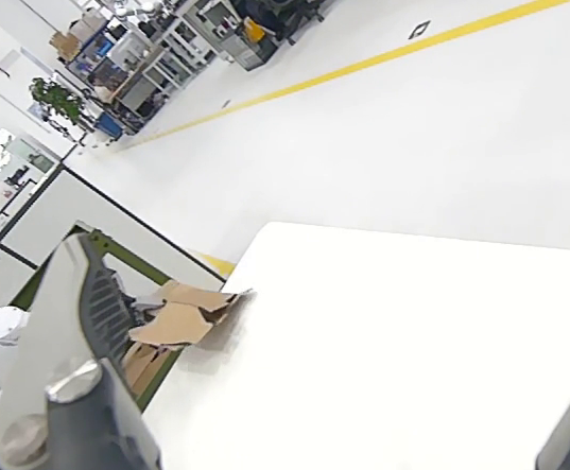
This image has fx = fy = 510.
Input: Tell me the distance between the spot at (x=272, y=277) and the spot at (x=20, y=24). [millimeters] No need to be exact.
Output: roughly 6054 mm
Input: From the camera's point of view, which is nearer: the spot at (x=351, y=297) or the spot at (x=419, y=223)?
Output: the spot at (x=351, y=297)
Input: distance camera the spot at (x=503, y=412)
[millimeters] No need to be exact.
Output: roughly 393 mm
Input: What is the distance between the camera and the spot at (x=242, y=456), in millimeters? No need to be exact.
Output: roughly 617 mm
